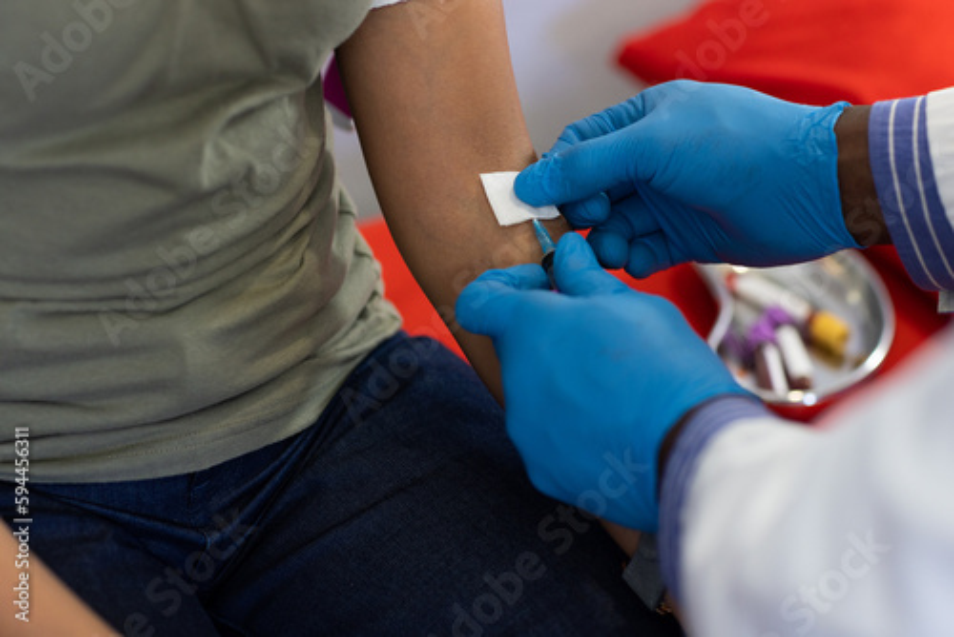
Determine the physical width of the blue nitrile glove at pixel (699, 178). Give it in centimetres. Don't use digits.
Nine centimetres.
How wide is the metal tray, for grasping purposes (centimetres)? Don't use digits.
Eleven centimetres.
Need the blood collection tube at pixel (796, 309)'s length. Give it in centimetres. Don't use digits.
Ten centimetres.
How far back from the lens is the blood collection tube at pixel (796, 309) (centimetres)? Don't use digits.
Ninety-four centimetres.
